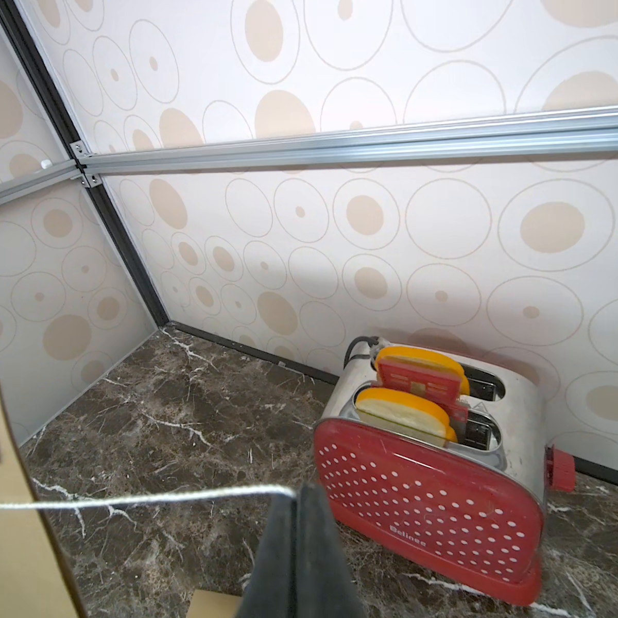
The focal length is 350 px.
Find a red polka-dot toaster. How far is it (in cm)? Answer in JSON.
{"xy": [446, 500], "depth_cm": 34.4}
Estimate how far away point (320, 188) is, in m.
0.515
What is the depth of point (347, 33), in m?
0.383
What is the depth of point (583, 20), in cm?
28.8
